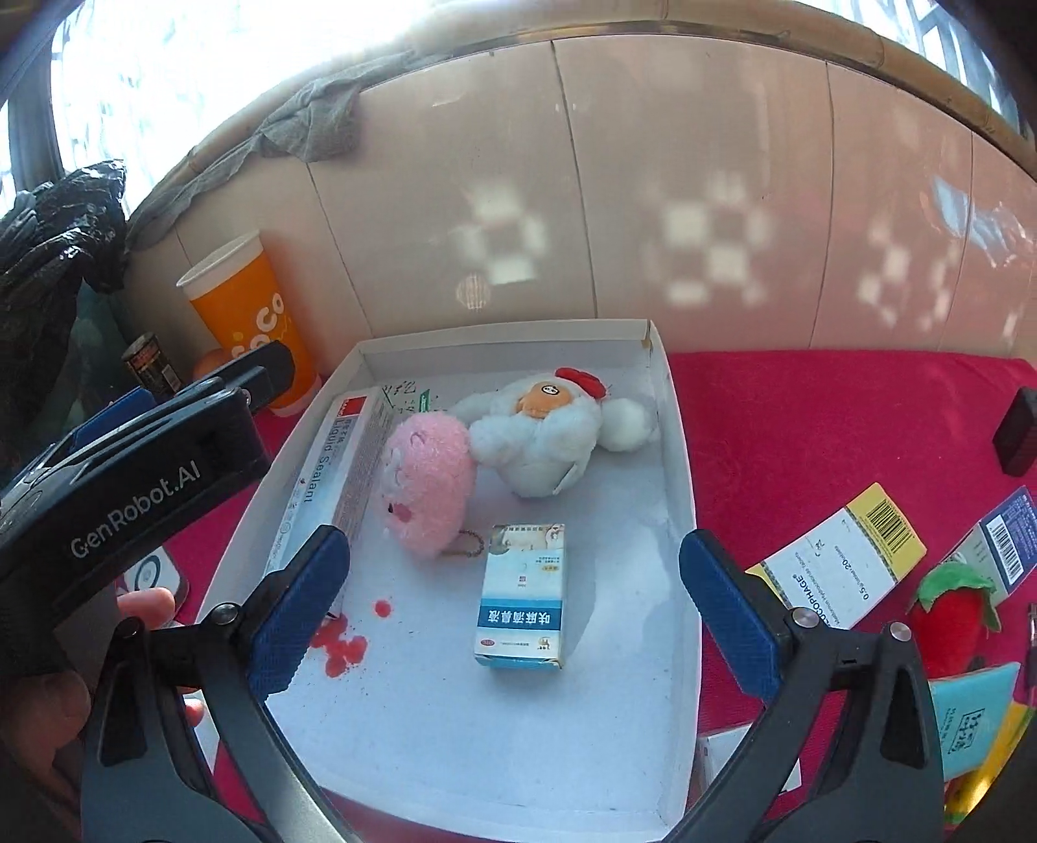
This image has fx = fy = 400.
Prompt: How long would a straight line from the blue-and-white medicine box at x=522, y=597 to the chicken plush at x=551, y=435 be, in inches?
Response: about 3.0in

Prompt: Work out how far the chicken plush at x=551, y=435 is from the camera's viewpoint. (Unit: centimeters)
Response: about 18.9cm

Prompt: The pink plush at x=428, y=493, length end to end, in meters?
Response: about 0.074m

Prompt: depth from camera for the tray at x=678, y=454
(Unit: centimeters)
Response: about 19.3cm

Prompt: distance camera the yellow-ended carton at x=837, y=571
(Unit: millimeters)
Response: about 134mm

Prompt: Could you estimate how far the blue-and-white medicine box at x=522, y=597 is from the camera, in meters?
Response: about 0.163m

